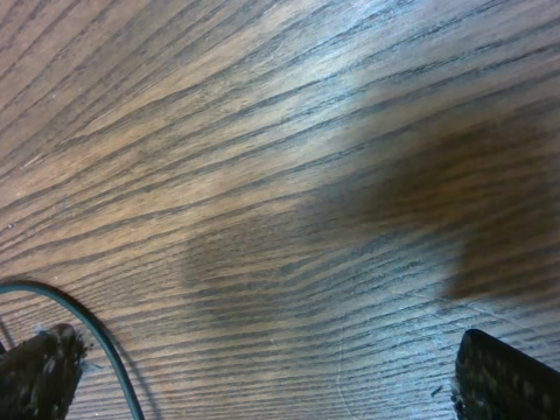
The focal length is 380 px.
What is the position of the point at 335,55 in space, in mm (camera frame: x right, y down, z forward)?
(15, -43, 105)

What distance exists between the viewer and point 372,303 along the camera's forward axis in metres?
0.121

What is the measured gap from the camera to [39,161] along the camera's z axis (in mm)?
151

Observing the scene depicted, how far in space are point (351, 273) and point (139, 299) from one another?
8.8cm

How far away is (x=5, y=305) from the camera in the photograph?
0.183 metres

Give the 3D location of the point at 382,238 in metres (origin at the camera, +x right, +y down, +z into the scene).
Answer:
(0.031, 0.009, 0.114)

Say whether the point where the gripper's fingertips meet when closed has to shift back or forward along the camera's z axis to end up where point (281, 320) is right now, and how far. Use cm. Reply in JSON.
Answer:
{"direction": "forward", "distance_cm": 3.9}

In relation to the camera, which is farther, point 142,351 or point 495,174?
point 142,351

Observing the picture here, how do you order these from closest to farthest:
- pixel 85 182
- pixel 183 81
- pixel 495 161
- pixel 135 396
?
1. pixel 495 161
2. pixel 183 81
3. pixel 85 182
4. pixel 135 396

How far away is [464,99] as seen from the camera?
98 mm

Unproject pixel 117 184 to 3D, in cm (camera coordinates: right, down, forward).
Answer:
(-6.1, -0.9, 14.1)

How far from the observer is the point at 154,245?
0.143 metres

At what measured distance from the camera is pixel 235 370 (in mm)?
147

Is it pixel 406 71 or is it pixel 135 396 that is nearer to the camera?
pixel 406 71

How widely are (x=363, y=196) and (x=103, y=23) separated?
103 millimetres

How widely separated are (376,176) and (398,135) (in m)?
0.013

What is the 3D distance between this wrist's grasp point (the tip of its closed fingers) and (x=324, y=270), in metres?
0.036

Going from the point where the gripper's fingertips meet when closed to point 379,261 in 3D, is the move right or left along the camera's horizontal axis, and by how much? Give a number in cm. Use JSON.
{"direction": "right", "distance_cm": 3.2}

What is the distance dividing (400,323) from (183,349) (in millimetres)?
86

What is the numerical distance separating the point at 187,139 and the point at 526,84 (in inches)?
3.86

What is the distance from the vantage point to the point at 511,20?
0.295 feet

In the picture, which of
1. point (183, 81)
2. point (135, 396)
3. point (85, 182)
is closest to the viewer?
point (183, 81)

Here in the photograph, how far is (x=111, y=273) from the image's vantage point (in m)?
0.154

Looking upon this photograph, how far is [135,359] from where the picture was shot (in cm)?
16.3

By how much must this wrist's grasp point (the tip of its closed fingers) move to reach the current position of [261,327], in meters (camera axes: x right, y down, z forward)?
(-0.005, 0.008, 0.043)

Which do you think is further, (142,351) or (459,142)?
(142,351)

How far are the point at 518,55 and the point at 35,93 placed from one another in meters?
0.160
